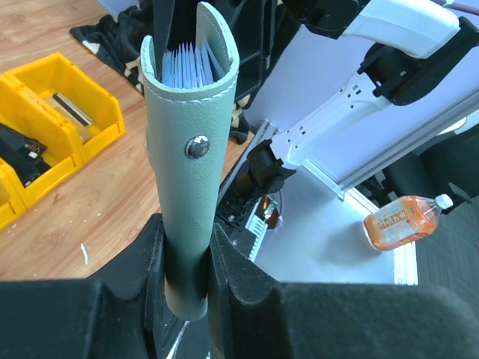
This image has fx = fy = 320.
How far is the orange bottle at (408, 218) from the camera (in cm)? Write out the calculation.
Physical span ≈ 10.5 cm
Opposite edges: (401, 198), (417, 239)
Span in the image = √((417 − 401)² + (239 − 198)²) = 44 px
Distance = focal length × physical span ÷ span in the image = 320 × 10.5 ÷ 44 = 76.4 cm
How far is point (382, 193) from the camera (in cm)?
240.9
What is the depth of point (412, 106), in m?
0.740
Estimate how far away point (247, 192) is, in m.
0.680
